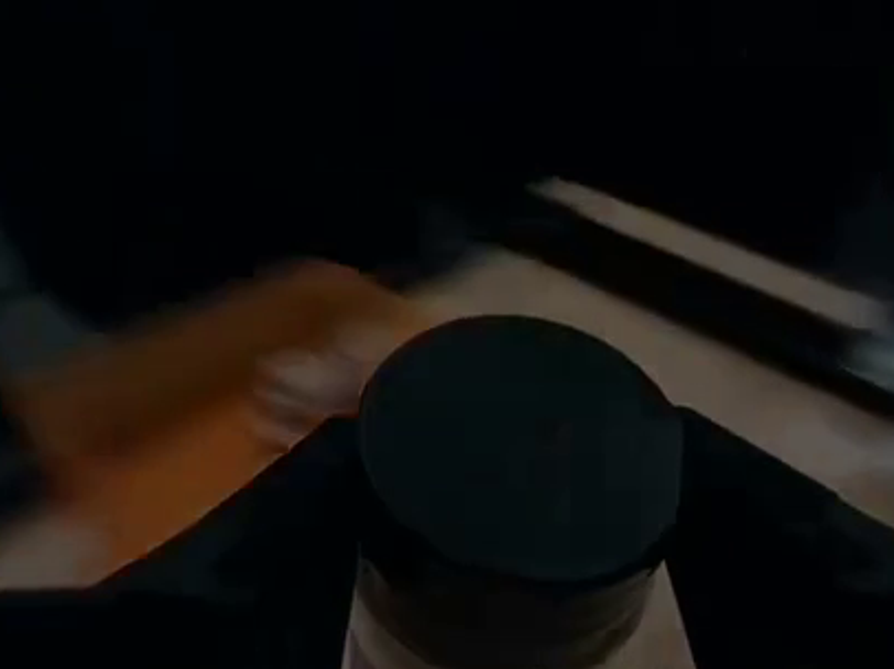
> Could a parallel gripper set to 20 millimetres close around the dark lid at 520,428?
[A] No [B] Yes
A
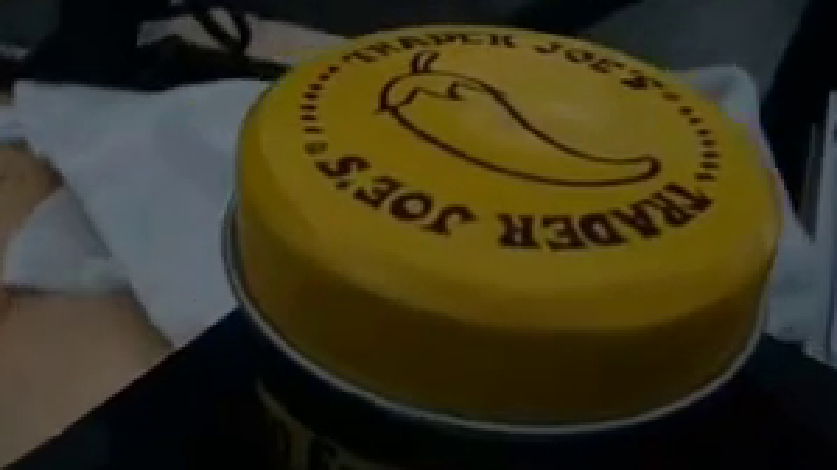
> Could a parallel gripper set to 20 millimetres close around the yellow lid at 508,219?
[A] No [B] Yes
A
